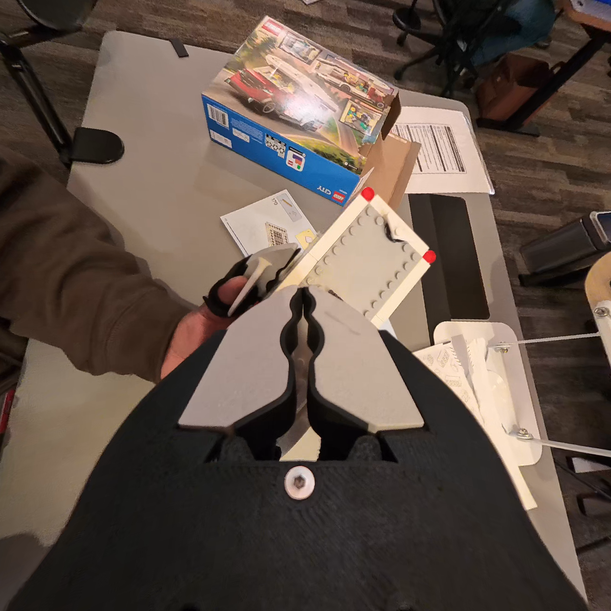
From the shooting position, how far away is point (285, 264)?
0.186 m

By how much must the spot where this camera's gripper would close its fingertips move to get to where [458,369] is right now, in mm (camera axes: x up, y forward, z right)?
(-113, 270, 248)

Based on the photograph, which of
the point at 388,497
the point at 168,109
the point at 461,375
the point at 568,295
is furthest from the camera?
the point at 568,295

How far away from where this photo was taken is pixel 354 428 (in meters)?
0.065

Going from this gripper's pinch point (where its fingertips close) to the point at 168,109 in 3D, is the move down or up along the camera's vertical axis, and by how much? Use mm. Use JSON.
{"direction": "up", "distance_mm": 331}

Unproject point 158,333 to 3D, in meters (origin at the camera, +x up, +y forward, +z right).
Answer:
(-0.028, 0.257, -0.148)

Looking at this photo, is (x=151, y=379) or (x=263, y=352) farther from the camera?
(x=151, y=379)

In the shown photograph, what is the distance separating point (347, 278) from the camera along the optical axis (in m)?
0.153

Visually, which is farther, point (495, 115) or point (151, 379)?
point (495, 115)

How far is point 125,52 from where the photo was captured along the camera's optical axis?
0.458m

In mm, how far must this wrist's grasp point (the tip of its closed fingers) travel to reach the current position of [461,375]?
389

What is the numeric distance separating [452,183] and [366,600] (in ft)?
2.125

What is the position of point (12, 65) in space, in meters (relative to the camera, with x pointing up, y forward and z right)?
(0.341, 0.364, -0.416)

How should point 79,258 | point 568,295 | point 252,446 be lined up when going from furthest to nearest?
point 568,295, point 79,258, point 252,446

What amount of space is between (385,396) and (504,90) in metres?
2.682

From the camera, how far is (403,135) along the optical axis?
0.540m

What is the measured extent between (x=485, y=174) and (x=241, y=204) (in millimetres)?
529

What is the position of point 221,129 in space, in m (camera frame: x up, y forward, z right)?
(0.284, 0.414, -0.135)

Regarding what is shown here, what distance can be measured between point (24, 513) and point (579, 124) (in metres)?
3.794

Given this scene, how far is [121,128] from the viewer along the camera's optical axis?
418 millimetres

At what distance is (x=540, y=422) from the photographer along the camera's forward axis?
0.433 metres

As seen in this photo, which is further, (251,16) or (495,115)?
(495,115)

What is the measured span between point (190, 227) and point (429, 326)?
16.65 inches

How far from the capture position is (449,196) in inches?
20.60

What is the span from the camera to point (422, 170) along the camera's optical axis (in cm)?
52.5

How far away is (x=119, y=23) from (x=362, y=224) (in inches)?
95.21

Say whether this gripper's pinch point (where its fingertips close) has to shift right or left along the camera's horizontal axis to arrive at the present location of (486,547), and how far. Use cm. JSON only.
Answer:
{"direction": "right", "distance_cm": 3.1}
